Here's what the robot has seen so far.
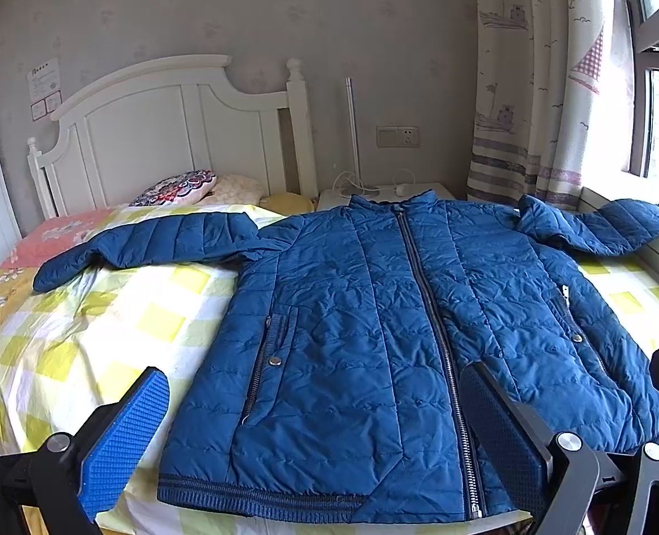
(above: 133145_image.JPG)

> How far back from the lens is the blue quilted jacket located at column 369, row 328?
14.9 inches.
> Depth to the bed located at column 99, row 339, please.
14.0 inches.
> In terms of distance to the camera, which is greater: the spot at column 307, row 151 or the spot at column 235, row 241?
The spot at column 307, row 151.
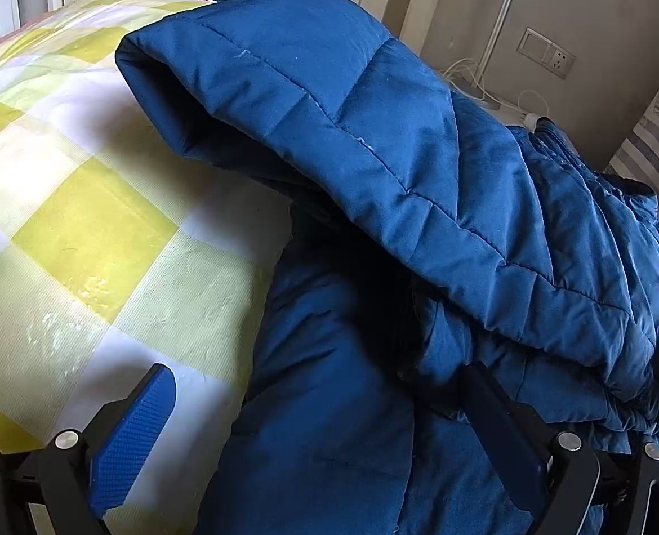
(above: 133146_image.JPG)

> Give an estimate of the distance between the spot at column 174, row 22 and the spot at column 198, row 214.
3.7 inches.
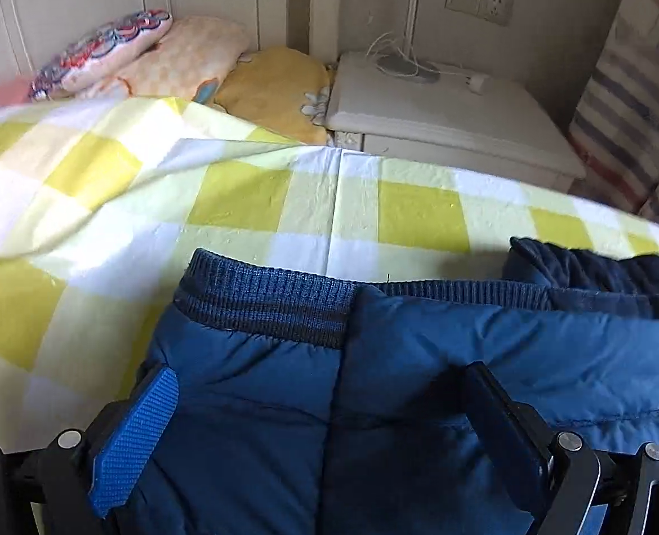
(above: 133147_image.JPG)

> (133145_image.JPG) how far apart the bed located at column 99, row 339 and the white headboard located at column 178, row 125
48.1 inches.
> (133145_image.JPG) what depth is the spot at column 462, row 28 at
43.0 inches.
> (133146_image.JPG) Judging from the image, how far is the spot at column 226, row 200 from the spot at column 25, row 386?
5.0 inches.
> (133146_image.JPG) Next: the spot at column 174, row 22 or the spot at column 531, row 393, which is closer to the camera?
The spot at column 174, row 22.
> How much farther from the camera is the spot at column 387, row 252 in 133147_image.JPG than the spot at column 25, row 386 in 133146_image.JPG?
4.2 inches.
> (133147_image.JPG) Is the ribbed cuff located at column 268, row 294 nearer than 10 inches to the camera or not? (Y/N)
Y.
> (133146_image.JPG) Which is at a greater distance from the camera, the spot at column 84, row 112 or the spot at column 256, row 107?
The spot at column 84, row 112.
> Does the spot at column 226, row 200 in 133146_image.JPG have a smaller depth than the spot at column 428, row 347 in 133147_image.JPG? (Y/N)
N.
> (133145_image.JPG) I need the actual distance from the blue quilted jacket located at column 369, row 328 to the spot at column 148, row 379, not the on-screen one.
12.0 inches.
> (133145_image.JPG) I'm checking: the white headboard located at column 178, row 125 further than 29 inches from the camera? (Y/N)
Y.
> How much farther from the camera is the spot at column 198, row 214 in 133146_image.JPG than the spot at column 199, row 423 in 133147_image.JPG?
1.7 inches.
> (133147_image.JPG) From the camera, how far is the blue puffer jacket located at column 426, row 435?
4.2 inches.
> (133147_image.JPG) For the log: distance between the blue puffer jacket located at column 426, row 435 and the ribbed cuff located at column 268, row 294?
2.9 inches.
